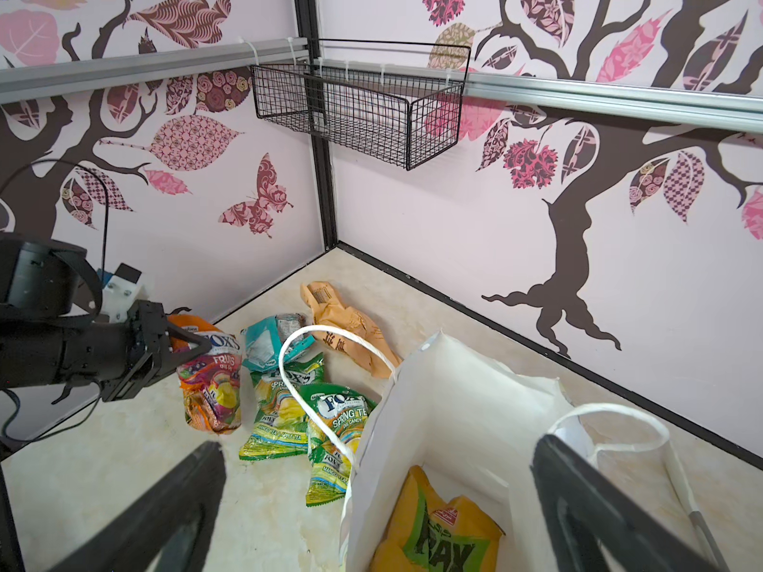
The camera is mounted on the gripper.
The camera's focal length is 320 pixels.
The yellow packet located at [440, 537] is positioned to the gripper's right.
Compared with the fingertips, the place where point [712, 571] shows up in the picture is lower.
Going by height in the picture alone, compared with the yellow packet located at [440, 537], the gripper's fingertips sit higher.
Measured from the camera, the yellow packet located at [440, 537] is 37.7 cm away.
